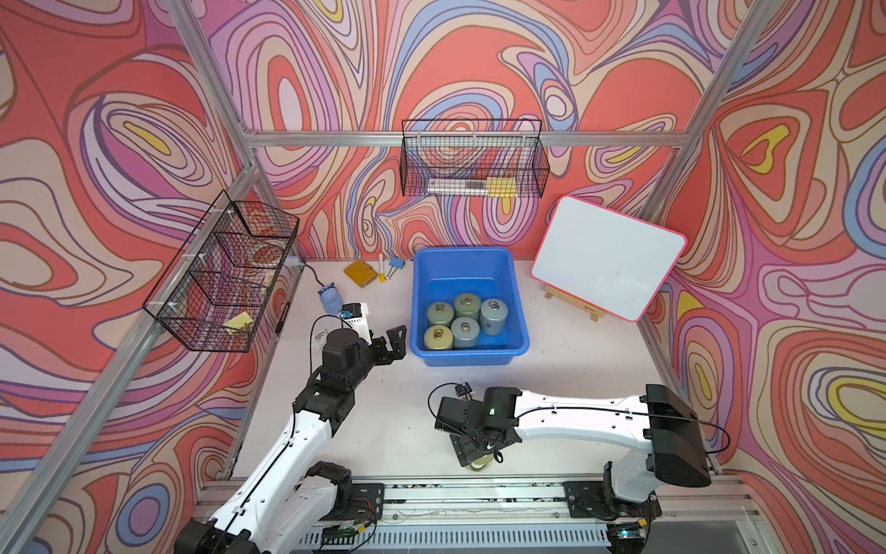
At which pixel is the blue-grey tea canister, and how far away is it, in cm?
(465, 330), 92.7 cm
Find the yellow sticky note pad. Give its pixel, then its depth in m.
(362, 274), 1.175 m
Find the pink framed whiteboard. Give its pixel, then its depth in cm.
(616, 271), 97.4 cm
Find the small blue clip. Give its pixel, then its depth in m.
(395, 262), 1.214 m
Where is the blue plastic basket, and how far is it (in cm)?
(439, 274), 114.8 cm
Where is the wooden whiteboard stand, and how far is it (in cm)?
(550, 292), 108.0 cm
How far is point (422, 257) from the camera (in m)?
1.079
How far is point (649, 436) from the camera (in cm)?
42.0
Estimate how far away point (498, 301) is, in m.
0.991
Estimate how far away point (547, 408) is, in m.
0.496
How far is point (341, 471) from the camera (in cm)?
67.4
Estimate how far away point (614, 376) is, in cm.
94.1
